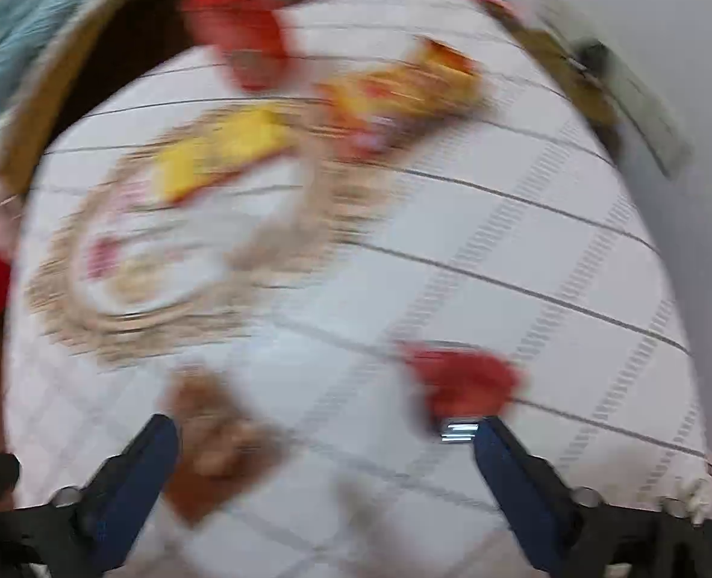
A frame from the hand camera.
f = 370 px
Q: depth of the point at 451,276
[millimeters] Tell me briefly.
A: The camera is 203 mm from the point at 451,276.
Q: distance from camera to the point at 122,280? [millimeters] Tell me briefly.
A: About 249 mm from the camera.
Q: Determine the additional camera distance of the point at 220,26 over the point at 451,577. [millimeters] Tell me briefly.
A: Looks like 68 mm.
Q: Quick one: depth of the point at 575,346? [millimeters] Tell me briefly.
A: Roughly 176 mm from the viewpoint.
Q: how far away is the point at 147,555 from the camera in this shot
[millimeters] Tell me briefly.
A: 176 mm.
